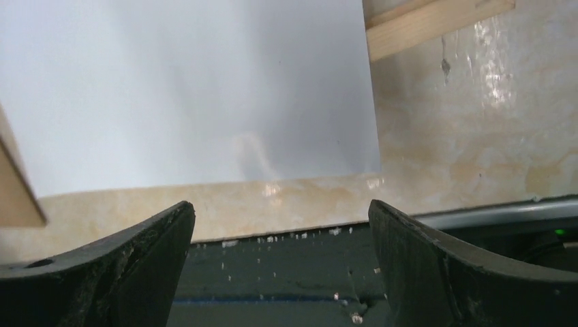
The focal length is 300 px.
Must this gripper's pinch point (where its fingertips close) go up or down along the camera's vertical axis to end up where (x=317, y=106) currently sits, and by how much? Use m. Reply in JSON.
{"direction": "up", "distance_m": 0.054}

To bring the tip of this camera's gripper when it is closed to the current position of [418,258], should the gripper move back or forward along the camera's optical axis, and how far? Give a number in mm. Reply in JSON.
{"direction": "back", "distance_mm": 54}

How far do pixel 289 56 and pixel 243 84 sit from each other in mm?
35

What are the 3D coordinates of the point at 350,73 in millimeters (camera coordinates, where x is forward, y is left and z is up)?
(154, -32, 48)

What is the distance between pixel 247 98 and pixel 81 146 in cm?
17.1

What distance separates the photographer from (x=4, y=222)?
1.188 ft

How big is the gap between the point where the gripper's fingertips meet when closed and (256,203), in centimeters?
8.2

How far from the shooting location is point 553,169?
0.153 metres

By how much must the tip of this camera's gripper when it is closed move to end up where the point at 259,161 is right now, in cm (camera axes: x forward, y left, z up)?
(5.0, 1.6, 2.3)

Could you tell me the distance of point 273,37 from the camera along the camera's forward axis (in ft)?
0.555

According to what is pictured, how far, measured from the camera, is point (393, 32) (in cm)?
14.0

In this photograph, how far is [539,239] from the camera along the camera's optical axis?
0.157 m

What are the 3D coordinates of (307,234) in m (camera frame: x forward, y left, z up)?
(0.221, -0.014, -0.051)

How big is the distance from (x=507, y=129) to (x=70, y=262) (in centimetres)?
19.2

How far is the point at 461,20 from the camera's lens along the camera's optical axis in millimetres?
128

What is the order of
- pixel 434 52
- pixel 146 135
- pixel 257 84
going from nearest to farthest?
1. pixel 434 52
2. pixel 257 84
3. pixel 146 135

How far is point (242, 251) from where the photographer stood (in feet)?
0.817

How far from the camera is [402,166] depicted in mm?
179

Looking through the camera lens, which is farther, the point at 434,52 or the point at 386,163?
the point at 386,163

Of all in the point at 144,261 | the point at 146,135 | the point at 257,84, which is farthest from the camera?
the point at 146,135

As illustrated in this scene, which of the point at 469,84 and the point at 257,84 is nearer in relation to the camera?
the point at 469,84

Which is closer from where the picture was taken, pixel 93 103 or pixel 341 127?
pixel 341 127

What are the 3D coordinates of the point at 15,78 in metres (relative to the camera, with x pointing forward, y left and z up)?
(0.252, 0.237, 0.075)

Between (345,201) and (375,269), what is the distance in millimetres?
56

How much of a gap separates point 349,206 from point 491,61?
115 millimetres

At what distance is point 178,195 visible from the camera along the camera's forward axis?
0.252 meters

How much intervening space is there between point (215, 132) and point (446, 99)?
14.6cm
